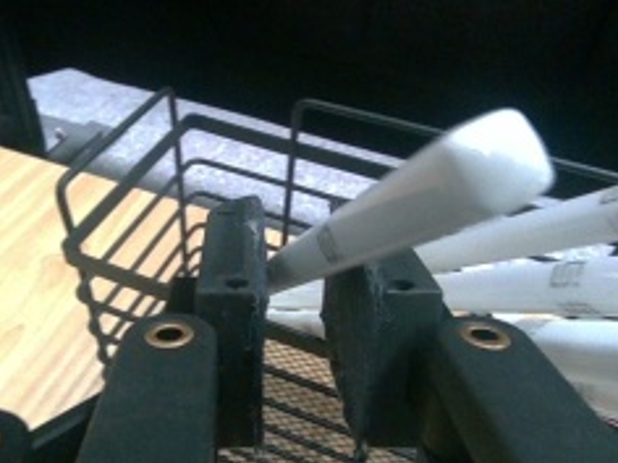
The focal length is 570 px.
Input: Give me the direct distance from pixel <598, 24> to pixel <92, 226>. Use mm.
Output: 1013 mm
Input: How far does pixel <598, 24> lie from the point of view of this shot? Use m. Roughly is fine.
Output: 0.97 m
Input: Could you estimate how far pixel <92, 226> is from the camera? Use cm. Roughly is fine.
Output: 17 cm
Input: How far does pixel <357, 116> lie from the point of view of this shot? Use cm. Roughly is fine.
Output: 19 cm
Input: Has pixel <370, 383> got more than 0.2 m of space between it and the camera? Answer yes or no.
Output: No
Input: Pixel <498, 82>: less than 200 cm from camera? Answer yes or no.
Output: Yes
